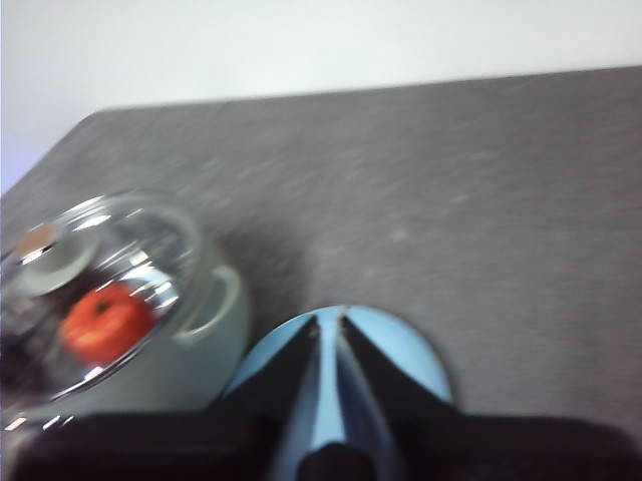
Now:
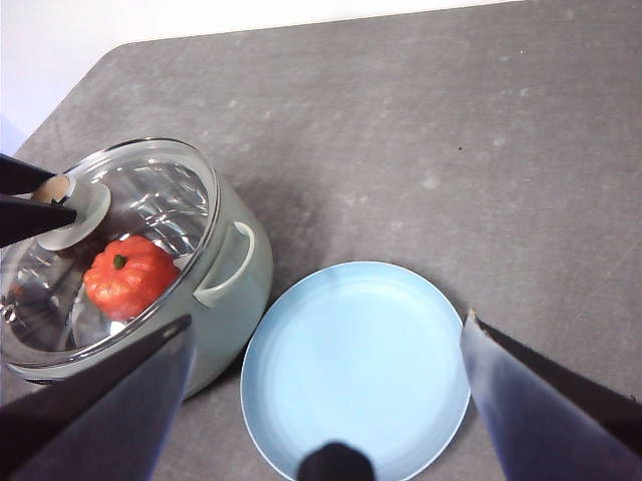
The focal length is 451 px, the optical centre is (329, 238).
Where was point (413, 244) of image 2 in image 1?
[387, 290]
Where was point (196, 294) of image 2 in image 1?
[176, 337]
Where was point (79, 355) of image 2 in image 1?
[57, 397]
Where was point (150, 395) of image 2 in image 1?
on the gripper
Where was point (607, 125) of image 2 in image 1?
[553, 184]
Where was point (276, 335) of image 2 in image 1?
hidden
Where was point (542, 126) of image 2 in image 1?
[497, 185]
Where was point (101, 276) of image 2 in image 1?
[79, 322]
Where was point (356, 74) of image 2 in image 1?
[327, 139]
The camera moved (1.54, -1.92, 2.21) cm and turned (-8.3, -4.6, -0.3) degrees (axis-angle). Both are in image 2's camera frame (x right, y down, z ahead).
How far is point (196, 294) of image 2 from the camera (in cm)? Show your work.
Same point in image 1: (176, 337)
Lens distortion: small
Corrected for the turn = (176, 337) rotated by (8.3, 4.6, 0.3) degrees = (218, 268)
Shift in y = 268 - 294 = -26 px
Pixels from centre = 268 - 238 = 30 px
Depth = (focal length * move down - pixels from centre * move ahead) / shift = (451 * (-1.92) - 30 * 2.21) / (-26) = (-865.92 - 66.3) / (-26) = -932.22 / (-26) = 35.9 cm
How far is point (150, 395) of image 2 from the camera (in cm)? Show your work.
Same point in image 1: it moves with the camera, so can't triangulate
Depth ≈ 10.1 cm
